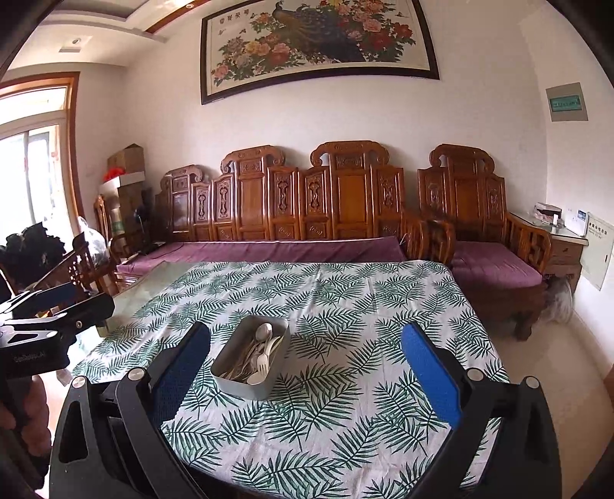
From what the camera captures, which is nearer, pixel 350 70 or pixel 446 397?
pixel 446 397

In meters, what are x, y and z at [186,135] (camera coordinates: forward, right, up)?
(1.642, -1.022, 1.059)

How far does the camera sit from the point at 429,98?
1.168 metres

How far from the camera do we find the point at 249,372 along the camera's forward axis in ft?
1.498

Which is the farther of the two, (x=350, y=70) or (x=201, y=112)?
(x=201, y=112)

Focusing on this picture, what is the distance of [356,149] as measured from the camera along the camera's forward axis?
1.398 meters

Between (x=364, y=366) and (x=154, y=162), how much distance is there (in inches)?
93.01

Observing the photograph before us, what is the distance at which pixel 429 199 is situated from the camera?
1.360m

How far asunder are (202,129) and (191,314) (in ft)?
5.316

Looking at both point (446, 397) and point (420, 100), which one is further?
point (420, 100)

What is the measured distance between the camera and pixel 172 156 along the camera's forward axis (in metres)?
1.734

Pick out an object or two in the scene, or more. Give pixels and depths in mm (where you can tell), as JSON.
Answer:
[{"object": "grey metal tin", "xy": [229, 378]}, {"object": "side cabinet", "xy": [563, 246]}, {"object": "leaf-print tablecloth", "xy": [345, 306], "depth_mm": 665}]

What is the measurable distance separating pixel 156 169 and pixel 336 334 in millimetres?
2205

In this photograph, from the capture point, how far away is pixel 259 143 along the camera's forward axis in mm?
1561

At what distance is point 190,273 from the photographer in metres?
0.964

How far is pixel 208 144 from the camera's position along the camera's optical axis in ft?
5.362

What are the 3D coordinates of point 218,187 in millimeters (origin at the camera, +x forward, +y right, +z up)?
(1700, -681, 555)

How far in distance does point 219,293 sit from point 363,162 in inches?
46.86
